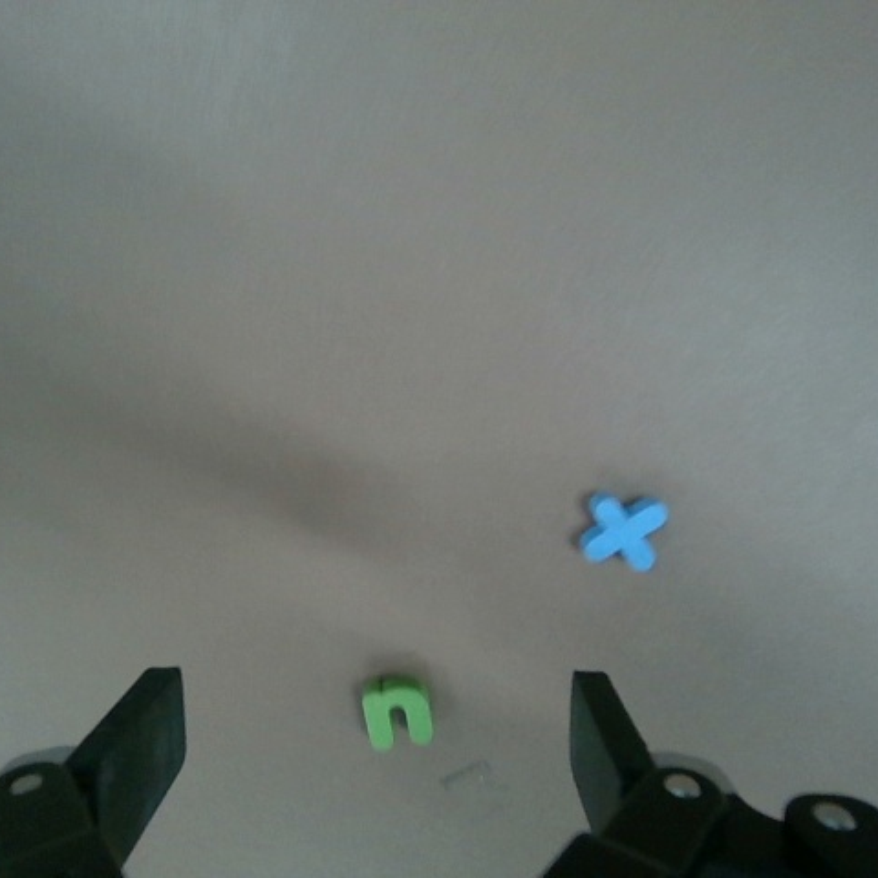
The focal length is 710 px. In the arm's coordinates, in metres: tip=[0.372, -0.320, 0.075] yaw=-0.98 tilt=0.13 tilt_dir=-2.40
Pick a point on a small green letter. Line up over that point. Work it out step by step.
Small green letter: pixel (392, 694)
Spot straight below the gripper: (386, 573)
Error right in the picture ~ 0.001 m
Error up in the picture ~ -0.044 m
Picture right, in the arm's axes = (cos(yaw), sin(yaw)) = (cos(-0.98), sin(-0.98)) = (0.557, -0.830)
Picture up, in the arm's axes = (-sin(yaw), cos(yaw)) = (0.830, 0.557)
Move = error right * picture right + error up * picture up = 0.001 * (0.557, -0.830) + (-0.044) * (0.830, 0.557) = (-0.036, -0.025) m
Goal = tip + move = (0.372, -0.320) + (-0.036, -0.025) = (0.336, -0.345) m
Length of the move = sqrt((-0.036)**2 + (-0.025)**2) = 0.044 m
Lined up before moving (within 0.02 m)? 0.044 >= 0.02, so no
